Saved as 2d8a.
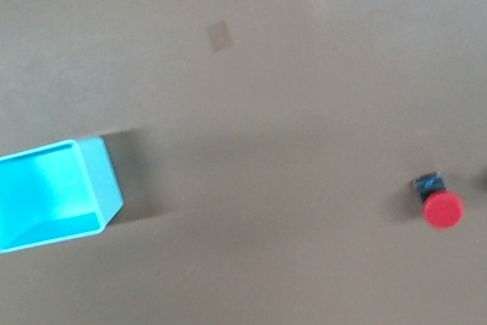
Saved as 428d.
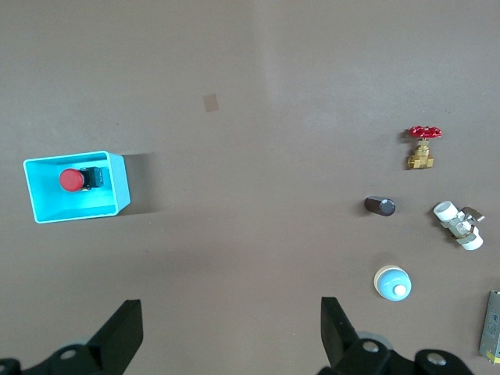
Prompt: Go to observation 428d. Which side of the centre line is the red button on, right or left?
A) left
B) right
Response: A)

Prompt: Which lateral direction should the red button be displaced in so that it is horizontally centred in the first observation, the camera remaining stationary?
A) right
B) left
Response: B)

